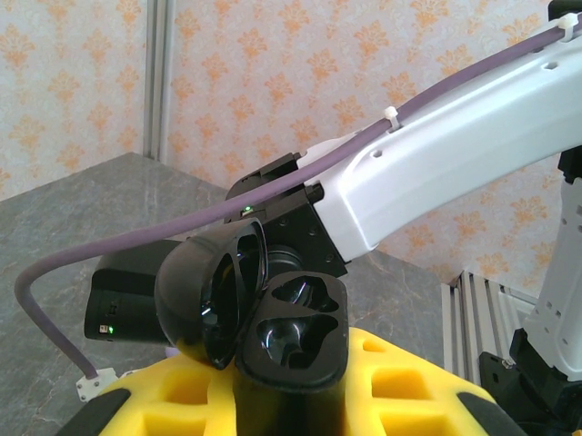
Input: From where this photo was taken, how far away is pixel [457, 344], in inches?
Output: Around 21.4 inches.
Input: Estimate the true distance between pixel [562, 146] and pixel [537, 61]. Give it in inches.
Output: Around 1.8 inches.
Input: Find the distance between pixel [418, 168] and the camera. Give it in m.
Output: Around 0.188 meters.
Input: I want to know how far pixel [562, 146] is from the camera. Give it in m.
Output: Around 0.188 meters.
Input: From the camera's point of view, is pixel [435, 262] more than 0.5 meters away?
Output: Yes.
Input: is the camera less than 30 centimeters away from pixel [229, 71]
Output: No.
